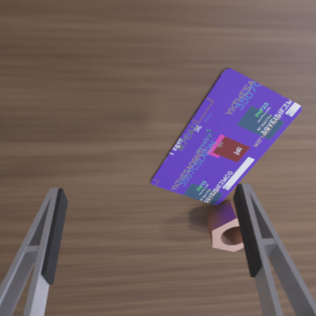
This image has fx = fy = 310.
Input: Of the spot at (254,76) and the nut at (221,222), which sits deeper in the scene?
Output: the nut at (221,222)
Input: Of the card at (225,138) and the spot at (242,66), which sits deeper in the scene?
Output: the card at (225,138)
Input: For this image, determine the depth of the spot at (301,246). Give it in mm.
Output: 259 millimetres
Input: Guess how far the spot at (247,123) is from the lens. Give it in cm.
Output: 17.8 centimetres
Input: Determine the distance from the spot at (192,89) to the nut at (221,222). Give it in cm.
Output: 9.4 centimetres
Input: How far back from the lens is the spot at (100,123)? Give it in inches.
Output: 6.7 inches
